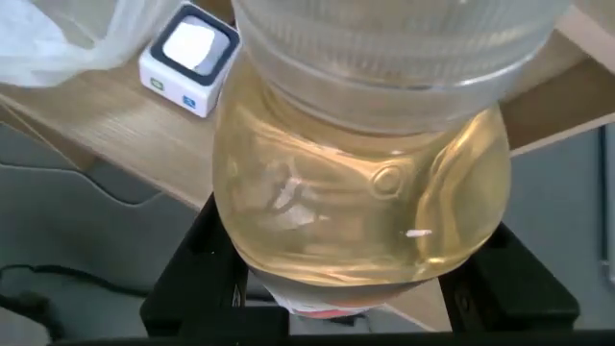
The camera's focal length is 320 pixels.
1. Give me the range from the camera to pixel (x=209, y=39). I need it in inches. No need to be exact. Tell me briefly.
Seen from the camera, pixel (x=209, y=39) lies at a depth of 17 inches.
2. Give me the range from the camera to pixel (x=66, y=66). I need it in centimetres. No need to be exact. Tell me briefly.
Relative to the camera, pixel (x=66, y=66) sits at a depth of 35 centimetres.
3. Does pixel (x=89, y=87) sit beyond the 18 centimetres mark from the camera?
yes
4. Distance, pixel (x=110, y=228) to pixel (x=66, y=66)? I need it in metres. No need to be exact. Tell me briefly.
A string stretched from pixel (x=110, y=228) to pixel (x=66, y=66) would measure 0.67 metres.
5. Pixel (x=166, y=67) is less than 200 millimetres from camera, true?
no
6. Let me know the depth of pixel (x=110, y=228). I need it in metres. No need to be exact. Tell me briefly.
The range from the camera to pixel (x=110, y=228) is 0.88 metres.
